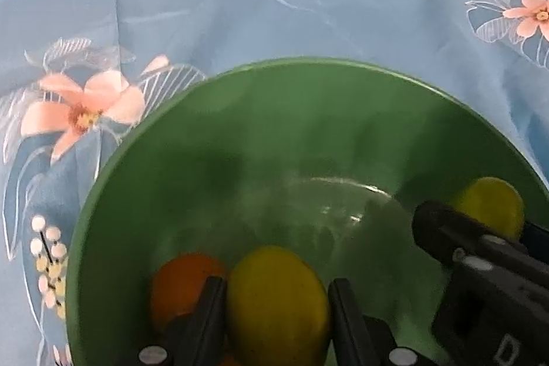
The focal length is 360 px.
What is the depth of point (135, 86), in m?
0.190
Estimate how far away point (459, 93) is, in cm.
30.3
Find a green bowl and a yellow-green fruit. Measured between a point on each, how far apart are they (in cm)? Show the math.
Green bowl: pixel (311, 157), depth ≈ 19.9 cm
Yellow-green fruit: pixel (279, 308), depth ≈ 9.6 cm
Gap across the image ≈ 5.6 cm
Depth gap = 19.9 − 9.6 = 10.3 cm
Straight-line distance = √(gap across the image² + depth gap²) = √(5.6² + 10.3²) = 11.7 cm
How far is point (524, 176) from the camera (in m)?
0.148
